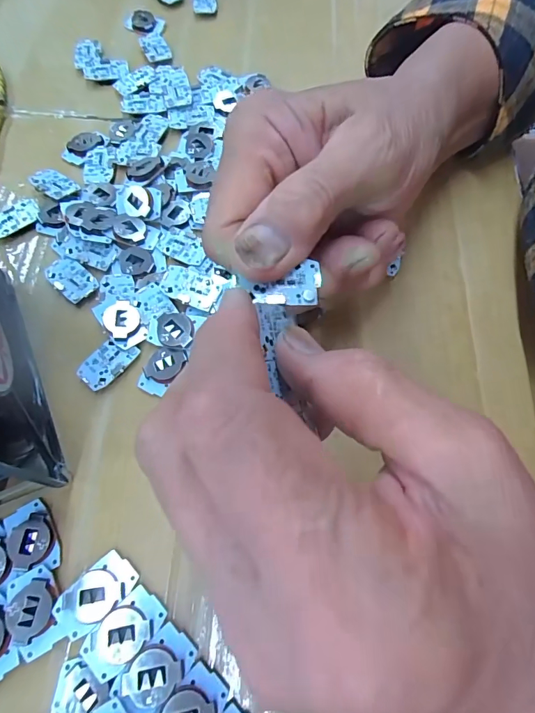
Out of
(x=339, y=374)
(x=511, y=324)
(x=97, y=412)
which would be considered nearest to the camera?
(x=339, y=374)

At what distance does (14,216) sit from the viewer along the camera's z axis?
0.731ft

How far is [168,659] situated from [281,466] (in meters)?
0.128

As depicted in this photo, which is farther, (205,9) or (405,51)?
(205,9)

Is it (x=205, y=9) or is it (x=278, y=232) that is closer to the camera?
(x=278, y=232)

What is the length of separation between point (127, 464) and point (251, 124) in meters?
0.150

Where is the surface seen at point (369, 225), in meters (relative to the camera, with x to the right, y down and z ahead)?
(0.041, -0.053, 0.157)

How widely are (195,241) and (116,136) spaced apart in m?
0.098

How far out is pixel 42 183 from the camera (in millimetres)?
228

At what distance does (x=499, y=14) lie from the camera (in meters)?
0.196

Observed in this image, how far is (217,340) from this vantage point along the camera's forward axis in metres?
0.090

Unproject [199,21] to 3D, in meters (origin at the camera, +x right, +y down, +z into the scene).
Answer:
(-0.051, -0.253, 0.294)

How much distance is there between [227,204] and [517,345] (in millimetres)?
168

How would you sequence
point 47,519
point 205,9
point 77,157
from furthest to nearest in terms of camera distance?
point 205,9
point 77,157
point 47,519

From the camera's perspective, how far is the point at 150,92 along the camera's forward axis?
0.259 meters

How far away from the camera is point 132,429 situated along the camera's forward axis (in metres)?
0.185

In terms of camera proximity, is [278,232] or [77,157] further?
[77,157]

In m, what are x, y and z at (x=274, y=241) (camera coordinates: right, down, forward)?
(0.002, -0.038, 0.129)

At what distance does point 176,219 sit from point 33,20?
0.748 ft

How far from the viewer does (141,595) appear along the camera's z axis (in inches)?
6.15

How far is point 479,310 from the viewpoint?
210 mm

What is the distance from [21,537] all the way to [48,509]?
14 millimetres

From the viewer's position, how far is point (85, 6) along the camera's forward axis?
301 mm
